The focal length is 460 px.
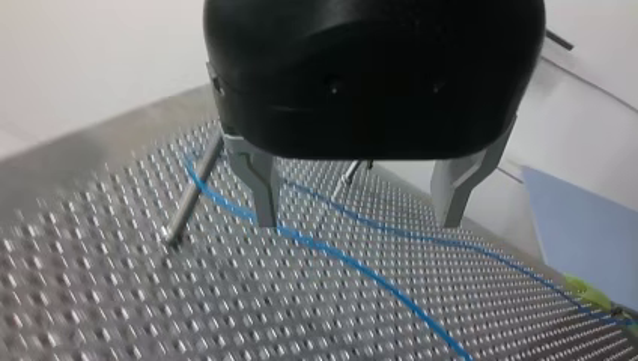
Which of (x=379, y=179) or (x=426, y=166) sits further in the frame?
(x=426, y=166)

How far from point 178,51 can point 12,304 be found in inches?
44.08

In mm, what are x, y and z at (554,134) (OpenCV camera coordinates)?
(701, -183, 1397)

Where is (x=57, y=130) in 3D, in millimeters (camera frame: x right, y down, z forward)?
(-809, -197, 1395)

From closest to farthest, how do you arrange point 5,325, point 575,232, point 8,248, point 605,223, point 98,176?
1. point 5,325
2. point 8,248
3. point 98,176
4. point 575,232
5. point 605,223

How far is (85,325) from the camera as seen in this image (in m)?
0.263

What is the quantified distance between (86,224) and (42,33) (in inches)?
49.04

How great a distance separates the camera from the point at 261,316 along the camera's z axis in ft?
1.133

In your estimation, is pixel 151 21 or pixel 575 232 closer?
pixel 575 232

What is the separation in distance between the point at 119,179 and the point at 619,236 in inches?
43.64

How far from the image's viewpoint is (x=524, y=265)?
0.761m

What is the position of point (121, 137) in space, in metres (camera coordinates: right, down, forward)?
(-0.196, -0.055, 0.444)

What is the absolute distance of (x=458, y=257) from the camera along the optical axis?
64.1cm

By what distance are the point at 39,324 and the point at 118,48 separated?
1203 mm

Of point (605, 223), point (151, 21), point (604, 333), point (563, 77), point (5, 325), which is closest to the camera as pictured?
point (5, 325)

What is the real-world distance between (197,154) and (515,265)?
528 mm

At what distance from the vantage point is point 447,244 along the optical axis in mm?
663

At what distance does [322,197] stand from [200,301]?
0.271 m

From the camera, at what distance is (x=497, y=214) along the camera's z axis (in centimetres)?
128.2

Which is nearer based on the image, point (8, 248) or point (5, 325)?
point (5, 325)

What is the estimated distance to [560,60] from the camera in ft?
4.329

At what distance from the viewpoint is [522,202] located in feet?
4.126

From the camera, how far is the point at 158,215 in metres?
0.376
